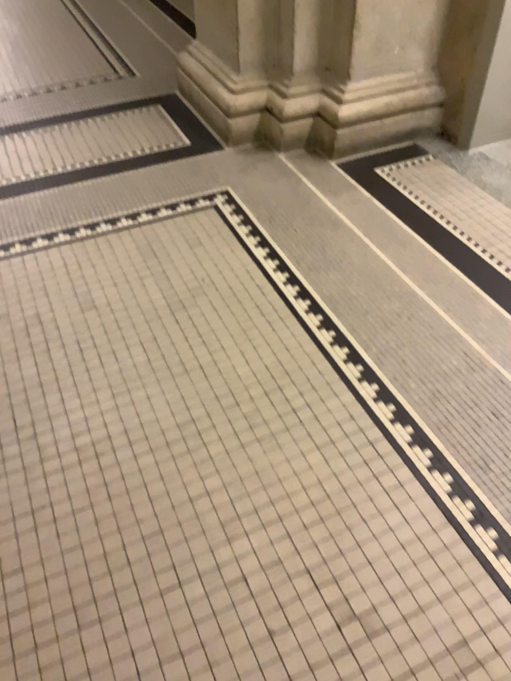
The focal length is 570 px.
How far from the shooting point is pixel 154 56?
12.0 feet

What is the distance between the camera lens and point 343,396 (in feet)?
5.26

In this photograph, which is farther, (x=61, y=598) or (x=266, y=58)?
(x=266, y=58)

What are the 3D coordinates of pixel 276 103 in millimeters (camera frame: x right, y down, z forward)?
(101, -1028, 2555)

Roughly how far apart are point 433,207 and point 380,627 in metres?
1.66

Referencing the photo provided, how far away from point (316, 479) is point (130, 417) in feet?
1.74

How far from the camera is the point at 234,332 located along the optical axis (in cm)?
179

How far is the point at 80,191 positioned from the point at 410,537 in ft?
6.27

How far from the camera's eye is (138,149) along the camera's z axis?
2721 mm

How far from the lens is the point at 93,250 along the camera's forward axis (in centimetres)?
213

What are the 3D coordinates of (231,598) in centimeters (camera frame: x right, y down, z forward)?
(-5, 56, 121)

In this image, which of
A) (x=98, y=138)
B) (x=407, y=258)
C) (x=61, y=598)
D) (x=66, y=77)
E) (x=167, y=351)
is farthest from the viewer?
(x=66, y=77)

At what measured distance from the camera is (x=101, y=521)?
4.40 ft

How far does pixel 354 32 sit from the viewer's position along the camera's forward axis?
7.48 feet

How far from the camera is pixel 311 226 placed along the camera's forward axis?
2219 millimetres

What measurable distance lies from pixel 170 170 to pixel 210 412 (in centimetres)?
140

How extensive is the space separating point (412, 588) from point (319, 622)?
8.5 inches

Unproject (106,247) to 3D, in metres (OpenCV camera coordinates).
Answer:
(-0.56, -0.32, 2.14)

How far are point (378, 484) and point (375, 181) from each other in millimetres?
1503

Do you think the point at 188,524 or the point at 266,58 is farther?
the point at 266,58

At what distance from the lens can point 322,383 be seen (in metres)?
1.64

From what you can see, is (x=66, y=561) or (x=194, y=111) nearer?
(x=66, y=561)

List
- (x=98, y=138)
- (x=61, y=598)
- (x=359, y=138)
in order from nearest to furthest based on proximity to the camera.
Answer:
(x=61, y=598) < (x=359, y=138) < (x=98, y=138)
